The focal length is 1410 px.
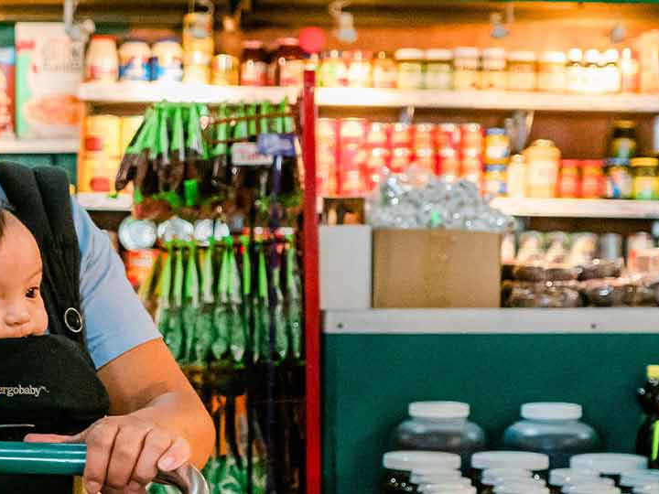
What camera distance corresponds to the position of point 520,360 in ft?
10.2

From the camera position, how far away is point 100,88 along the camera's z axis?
4530 mm

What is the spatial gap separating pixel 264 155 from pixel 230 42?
169 cm

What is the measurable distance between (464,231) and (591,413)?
0.49m

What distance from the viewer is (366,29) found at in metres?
5.24

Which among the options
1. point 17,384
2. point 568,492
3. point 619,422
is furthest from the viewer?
point 619,422

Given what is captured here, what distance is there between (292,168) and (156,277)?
0.42 metres

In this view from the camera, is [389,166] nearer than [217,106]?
No

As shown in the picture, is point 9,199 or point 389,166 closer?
point 9,199

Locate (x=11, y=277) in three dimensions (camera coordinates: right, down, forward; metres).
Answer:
(-0.33, 0.03, 1.46)

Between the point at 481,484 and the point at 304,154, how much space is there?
765 millimetres

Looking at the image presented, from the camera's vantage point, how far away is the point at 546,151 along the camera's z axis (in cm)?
498

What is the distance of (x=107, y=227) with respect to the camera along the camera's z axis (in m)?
4.82

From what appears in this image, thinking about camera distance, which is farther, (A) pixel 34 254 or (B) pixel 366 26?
(B) pixel 366 26

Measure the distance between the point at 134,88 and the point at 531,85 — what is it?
1.38 meters

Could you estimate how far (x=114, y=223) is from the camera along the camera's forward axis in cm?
478

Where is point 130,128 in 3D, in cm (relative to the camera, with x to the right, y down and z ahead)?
(-65, -39, 461)

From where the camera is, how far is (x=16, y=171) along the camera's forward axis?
5.21ft

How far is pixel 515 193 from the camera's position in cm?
501

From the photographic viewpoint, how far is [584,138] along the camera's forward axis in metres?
5.38

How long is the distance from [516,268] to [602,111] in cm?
190

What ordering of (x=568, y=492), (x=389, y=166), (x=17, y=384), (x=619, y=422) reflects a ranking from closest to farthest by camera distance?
1. (x=17, y=384)
2. (x=568, y=492)
3. (x=619, y=422)
4. (x=389, y=166)

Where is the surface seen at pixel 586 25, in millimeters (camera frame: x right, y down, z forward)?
(932, -816, 5372)
